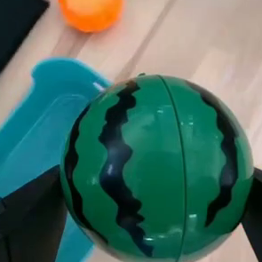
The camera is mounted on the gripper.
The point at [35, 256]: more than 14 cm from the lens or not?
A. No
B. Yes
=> A.
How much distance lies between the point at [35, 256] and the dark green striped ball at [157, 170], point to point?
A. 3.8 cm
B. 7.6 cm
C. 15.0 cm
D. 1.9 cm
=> A.
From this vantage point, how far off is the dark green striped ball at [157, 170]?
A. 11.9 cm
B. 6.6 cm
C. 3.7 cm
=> B.
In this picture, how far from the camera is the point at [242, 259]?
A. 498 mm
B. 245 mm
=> B.
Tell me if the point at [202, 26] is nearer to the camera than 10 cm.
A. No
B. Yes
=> A.
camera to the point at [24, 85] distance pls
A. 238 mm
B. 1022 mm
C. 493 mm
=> A.
